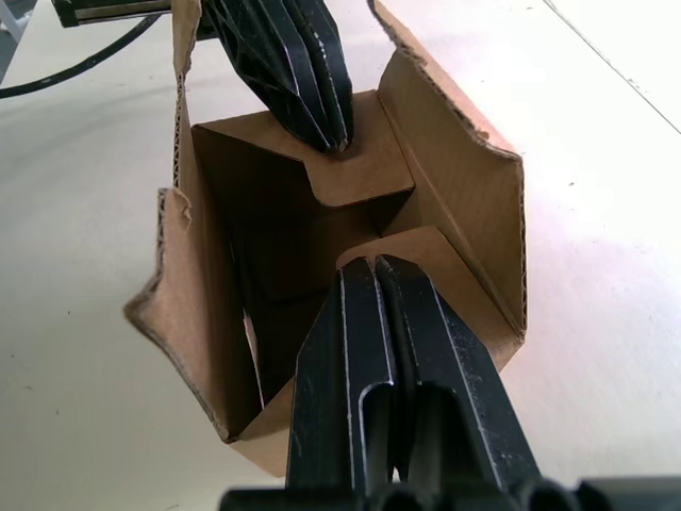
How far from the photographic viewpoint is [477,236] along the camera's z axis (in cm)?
9.7

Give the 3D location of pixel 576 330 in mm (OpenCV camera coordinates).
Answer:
(87, 29, 153)

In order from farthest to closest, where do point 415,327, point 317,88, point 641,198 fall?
1. point 641,198
2. point 317,88
3. point 415,327

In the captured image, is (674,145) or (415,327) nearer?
(415,327)

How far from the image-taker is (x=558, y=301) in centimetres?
16.1

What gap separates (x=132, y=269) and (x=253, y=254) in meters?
0.07

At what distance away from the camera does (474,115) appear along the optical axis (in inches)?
3.23

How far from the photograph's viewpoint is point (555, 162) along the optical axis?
20.7 cm

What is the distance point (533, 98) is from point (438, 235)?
6.88 inches

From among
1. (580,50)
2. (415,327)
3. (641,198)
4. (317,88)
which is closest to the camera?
(415,327)

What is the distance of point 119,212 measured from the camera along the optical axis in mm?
211

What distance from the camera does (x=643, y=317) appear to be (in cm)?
15.4

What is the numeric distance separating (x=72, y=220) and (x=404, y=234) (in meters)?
0.18

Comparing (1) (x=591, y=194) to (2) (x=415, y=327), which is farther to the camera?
(1) (x=591, y=194)

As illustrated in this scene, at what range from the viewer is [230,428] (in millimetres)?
81

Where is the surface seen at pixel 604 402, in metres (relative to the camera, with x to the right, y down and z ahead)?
(0.088, 0.050, 0.137)

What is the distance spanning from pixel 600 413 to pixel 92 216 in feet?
0.78

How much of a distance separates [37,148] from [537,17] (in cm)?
34.0

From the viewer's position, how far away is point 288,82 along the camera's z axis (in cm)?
11.6

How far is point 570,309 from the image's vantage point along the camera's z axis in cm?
15.9

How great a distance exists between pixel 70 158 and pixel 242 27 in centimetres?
17.4

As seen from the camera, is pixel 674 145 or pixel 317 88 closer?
pixel 317 88

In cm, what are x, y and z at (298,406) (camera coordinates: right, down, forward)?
(-0.6, 2.1, 5.8)
